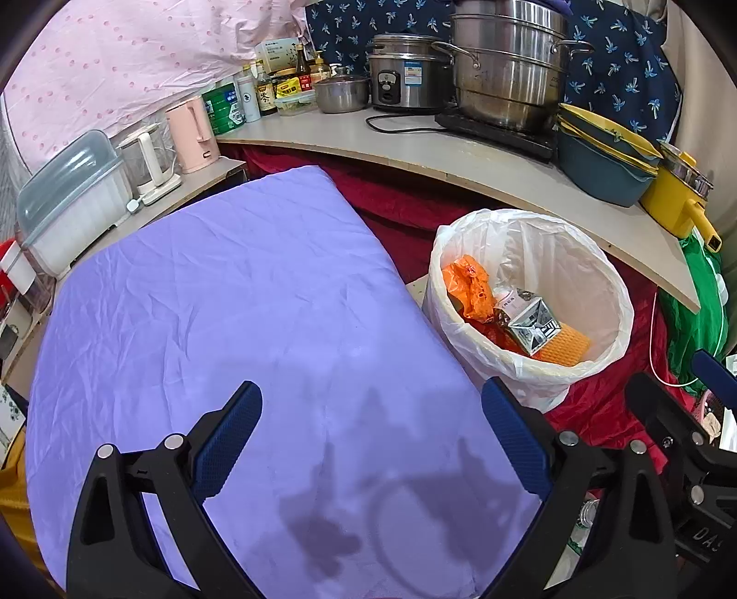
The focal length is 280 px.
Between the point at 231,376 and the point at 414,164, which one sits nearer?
the point at 231,376

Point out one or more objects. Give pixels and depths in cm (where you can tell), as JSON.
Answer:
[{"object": "silver-green carton", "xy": [529, 323], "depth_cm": 25.2}, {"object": "orange bag", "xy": [467, 286], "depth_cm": 30.1}, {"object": "purple-covered table", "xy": [221, 300], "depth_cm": 30.2}, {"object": "plastic bag", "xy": [612, 295], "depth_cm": 25.0}, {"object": "lidded box", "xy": [69, 203]}]

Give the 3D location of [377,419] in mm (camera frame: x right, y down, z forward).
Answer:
(6, 97, 214)

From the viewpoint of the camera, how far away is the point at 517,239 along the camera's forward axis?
0.356m

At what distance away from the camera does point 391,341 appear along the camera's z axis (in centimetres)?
26.3

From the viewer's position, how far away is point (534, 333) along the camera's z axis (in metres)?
0.250

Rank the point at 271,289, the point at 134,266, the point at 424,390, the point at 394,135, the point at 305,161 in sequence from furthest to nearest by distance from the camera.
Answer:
the point at 305,161 → the point at 394,135 → the point at 134,266 → the point at 271,289 → the point at 424,390

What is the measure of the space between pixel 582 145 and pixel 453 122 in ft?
0.954

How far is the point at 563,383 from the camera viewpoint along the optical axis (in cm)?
19.2

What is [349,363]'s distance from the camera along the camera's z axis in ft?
0.816

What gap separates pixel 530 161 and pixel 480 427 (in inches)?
20.63

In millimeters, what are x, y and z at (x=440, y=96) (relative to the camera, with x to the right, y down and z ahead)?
(205, -588, 653)

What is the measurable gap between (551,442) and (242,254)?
38.2 cm

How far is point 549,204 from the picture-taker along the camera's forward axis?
1.136 feet

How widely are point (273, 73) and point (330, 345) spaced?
47.96 inches

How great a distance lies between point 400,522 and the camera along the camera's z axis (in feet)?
0.518

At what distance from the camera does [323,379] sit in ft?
0.785

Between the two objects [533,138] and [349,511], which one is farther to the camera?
[533,138]
